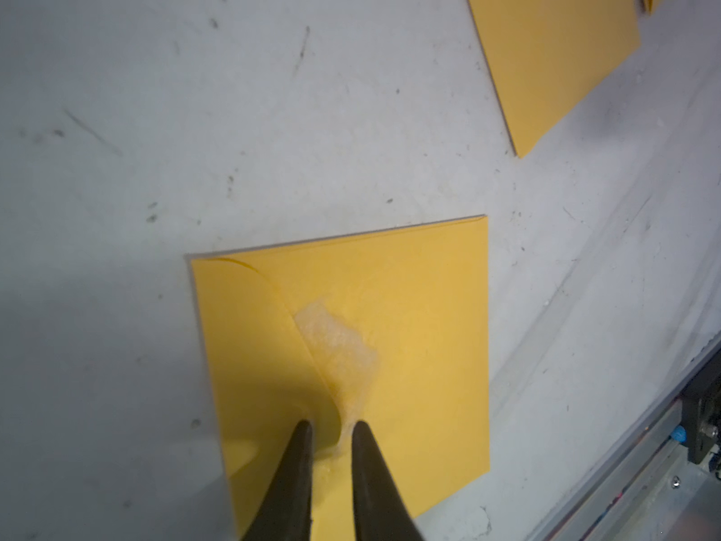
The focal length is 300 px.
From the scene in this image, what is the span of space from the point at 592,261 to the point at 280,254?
0.555 ft

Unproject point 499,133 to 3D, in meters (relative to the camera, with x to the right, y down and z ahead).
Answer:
(0.054, -0.050, 0.124)

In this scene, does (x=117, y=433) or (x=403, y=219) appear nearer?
(x=117, y=433)

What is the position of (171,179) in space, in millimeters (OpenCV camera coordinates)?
(-46, -21, 70)

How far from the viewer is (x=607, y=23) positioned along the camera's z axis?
151 mm

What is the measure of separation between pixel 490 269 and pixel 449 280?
23 mm

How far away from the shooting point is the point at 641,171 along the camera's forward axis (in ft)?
0.615

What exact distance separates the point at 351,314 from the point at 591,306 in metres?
0.150

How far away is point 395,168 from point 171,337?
0.266 ft

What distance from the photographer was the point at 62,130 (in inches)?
2.31

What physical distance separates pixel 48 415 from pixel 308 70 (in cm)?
10.2

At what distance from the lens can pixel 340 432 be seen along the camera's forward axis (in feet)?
0.339

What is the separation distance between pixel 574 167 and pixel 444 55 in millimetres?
90

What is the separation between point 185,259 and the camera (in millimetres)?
74

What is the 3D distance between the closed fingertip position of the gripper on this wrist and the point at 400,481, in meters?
0.044

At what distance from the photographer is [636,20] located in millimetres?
164

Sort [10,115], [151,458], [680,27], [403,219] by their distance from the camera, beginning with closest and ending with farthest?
[10,115], [151,458], [403,219], [680,27]

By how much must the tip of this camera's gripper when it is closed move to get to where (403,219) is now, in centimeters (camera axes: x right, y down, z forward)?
(2.2, -6.6, 1.0)

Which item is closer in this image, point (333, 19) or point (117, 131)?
point (117, 131)

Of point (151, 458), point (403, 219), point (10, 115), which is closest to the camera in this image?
point (10, 115)

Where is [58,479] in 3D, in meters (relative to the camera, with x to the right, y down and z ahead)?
(-0.072, 0.046, 0.066)

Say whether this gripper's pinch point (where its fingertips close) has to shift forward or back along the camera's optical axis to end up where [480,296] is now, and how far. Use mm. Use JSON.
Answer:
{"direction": "forward", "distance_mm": 34}

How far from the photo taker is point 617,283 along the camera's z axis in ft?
0.622

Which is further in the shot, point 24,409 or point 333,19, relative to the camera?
point 333,19

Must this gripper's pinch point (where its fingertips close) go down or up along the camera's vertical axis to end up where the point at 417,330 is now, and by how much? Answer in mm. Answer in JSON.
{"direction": "up", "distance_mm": 29}

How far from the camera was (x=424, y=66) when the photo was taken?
102 millimetres

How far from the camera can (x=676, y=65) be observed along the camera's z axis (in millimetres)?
192
